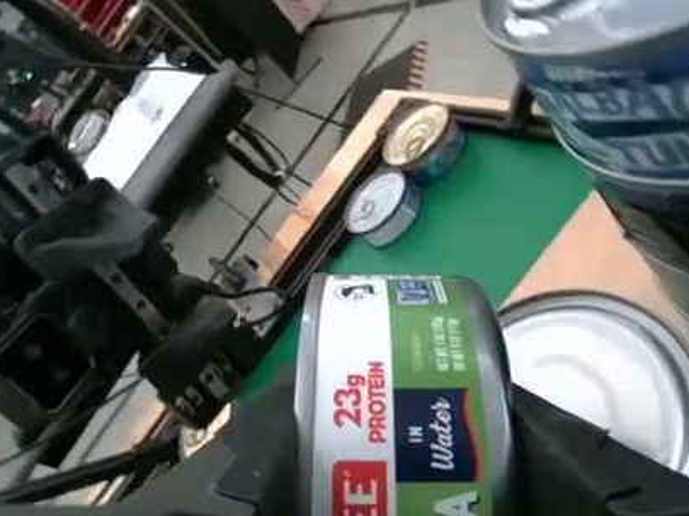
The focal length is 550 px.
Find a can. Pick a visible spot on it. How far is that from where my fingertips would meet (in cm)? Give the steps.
Where the fingertips would meet: at (392, 385), depth ≈ 10.9 cm
Can: at (404, 385), depth ≈ 8.5 cm
Forward = object depth − fingertip depth = 8.5 − 10.9 = -2.4 cm
Right of the fingertips ≈ -0.1 cm
Down from the fingertips ≈ -0.4 cm
Straight-line distance = √(forward² + right² + down²) = √((-2.4)² + (-0.1)² + (-0.4)²) = 2.4 cm
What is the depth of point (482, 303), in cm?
9.7
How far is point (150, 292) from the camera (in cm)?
31.5
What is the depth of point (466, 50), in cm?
232.4
